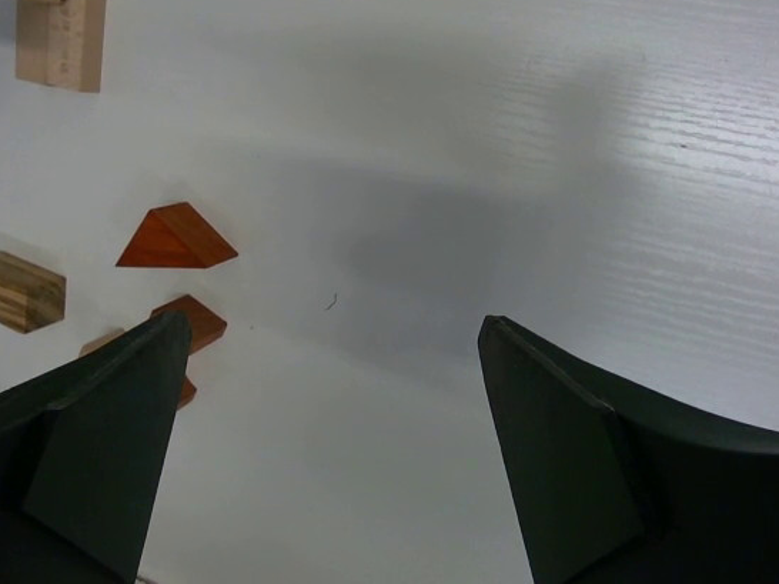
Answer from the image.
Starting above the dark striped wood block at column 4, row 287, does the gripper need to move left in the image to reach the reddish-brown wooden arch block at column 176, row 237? no
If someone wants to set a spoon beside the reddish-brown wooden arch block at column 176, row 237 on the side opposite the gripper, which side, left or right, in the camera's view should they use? left
